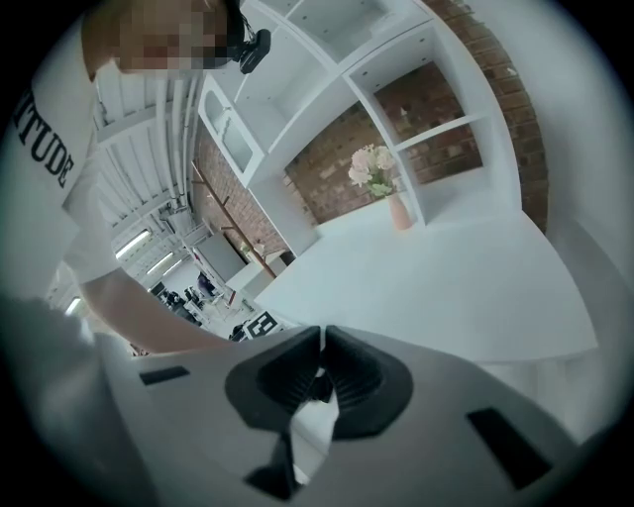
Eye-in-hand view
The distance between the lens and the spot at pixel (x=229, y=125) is 527 mm.
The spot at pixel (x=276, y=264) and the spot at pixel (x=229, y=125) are 1171 mm apart.
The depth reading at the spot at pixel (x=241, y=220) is 1784 mm.
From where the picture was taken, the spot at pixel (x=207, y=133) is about 1095 mm away.
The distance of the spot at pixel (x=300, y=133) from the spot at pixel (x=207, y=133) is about 1485 mm.
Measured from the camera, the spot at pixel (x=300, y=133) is 506 mm away.
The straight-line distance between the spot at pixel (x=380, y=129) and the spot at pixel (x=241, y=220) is 1900 mm.
